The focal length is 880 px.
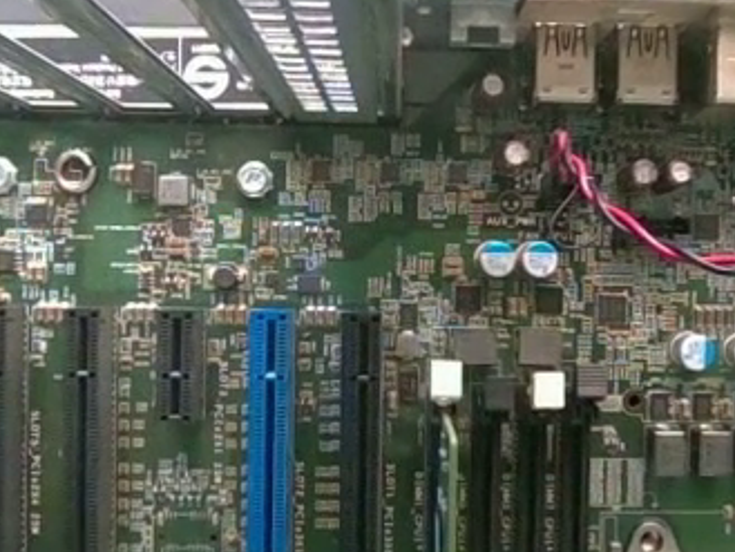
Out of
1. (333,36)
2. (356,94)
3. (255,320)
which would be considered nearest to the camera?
(333,36)

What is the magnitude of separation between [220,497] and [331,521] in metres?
0.027

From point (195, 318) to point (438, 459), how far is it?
0.064m

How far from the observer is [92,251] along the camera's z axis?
0.208m

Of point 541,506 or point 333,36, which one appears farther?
point 541,506

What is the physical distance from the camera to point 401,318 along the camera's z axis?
20.6 centimetres

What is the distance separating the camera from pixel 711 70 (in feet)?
0.584

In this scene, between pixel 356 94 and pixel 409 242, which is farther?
pixel 409 242

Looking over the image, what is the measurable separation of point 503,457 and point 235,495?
0.206ft

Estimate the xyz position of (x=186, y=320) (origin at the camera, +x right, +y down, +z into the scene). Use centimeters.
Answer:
(-4.0, 1.0, 20.0)

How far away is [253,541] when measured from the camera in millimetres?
199

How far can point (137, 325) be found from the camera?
0.208m

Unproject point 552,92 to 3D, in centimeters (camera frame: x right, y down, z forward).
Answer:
(4.0, -3.9, 18.7)

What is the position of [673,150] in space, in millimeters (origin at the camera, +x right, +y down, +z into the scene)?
(72, -29, 203)

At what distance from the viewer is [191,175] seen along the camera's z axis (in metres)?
0.208

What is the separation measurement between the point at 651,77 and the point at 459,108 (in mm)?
44

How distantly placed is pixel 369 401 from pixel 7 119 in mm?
106

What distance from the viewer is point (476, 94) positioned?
0.199 metres

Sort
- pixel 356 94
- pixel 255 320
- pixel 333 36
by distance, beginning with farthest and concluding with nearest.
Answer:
pixel 255 320, pixel 356 94, pixel 333 36

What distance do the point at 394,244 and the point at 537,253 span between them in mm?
33

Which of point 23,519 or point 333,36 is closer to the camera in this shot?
point 333,36

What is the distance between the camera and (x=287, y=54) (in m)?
0.143

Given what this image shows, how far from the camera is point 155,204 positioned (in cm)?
20.8
